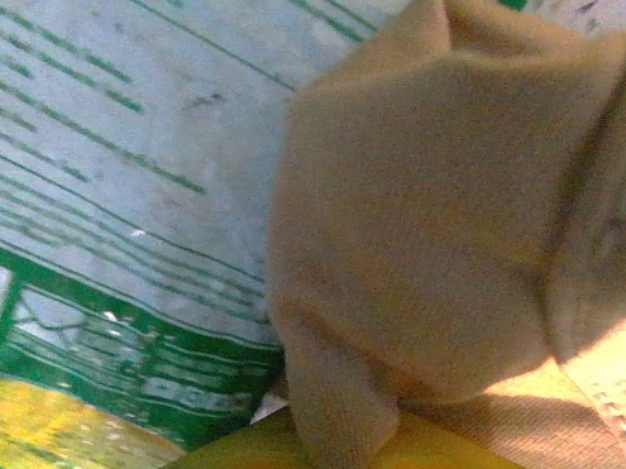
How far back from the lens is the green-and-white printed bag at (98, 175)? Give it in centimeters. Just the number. 7.3
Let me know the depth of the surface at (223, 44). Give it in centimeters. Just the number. 6.8
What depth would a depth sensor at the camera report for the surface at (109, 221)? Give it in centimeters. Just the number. 7.4
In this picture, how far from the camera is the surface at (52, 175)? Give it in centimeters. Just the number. 7.3
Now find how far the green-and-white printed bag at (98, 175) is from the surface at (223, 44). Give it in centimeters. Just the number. 2.6
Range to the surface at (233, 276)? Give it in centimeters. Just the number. 7.7
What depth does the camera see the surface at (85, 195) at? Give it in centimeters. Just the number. 7.4
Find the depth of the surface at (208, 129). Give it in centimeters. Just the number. 7.1
